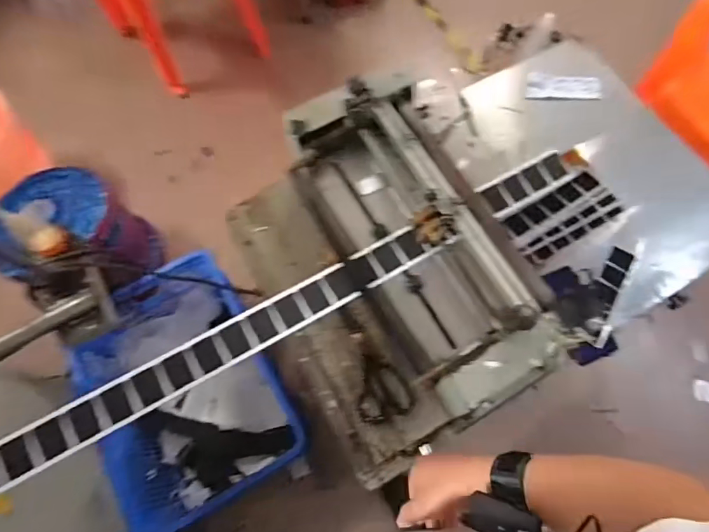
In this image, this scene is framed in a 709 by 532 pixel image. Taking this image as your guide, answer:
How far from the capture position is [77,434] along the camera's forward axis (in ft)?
1.928

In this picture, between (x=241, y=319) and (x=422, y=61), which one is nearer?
(x=241, y=319)

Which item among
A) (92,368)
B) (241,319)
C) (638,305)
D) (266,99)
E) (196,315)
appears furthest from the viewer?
(266,99)

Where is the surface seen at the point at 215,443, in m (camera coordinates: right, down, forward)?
(-0.382, 0.495, 1.286)

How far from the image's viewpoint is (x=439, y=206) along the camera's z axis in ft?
2.108

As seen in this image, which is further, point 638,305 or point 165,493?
point 165,493

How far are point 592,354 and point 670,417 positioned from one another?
925 millimetres

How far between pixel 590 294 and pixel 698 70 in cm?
102.1

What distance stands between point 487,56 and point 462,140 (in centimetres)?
69.2

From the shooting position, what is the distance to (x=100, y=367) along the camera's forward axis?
4.015ft

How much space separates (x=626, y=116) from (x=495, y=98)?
284mm

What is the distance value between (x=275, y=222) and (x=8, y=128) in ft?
3.881

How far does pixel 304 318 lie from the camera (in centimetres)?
63.1

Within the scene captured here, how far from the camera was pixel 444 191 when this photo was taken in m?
0.630

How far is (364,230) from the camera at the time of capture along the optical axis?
0.687 m

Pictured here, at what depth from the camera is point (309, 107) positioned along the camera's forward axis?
0.668 meters

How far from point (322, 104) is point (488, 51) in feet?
3.274

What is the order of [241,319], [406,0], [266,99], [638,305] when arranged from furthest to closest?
[266,99]
[406,0]
[638,305]
[241,319]

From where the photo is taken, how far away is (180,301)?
51.80 inches

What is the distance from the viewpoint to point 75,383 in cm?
116.3

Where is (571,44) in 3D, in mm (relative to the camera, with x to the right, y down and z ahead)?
(470, -477, 945)

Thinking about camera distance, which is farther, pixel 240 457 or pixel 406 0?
pixel 406 0

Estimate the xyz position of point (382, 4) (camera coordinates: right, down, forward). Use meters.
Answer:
(0.117, -1.037, 1.805)
